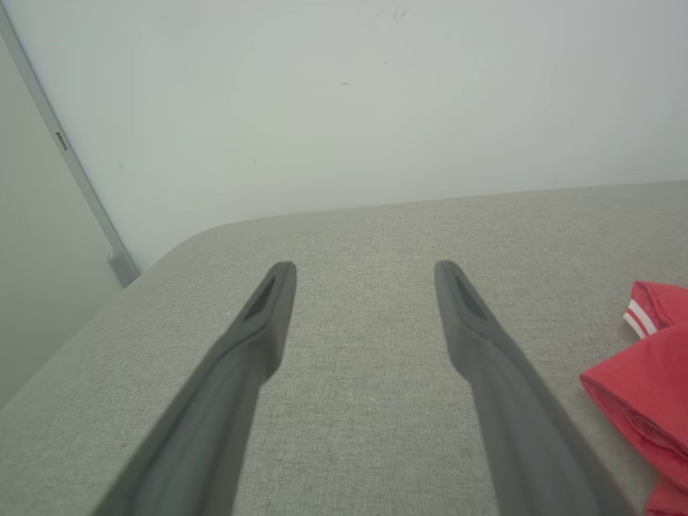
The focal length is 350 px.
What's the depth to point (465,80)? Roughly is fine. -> Its depth is about 58 centimeters.
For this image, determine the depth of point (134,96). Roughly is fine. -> About 71 centimeters from the camera.
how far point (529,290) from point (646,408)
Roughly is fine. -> roughly 14 centimeters
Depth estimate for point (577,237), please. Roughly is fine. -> The camera is 33 centimeters from point (577,237).
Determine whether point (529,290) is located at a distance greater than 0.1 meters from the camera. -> yes
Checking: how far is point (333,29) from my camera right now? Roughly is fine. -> The camera is 58 centimeters from point (333,29).
